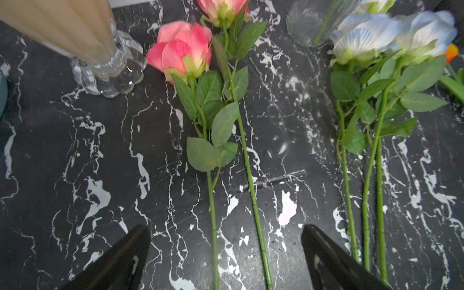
gripper aim correction toward the pink rose at pixel x=179, y=54: Left 57 mm and up 87 mm.
jaw tips to the pink rose at pixel x=179, y=54 forward along the gripper's axis: 155 mm.
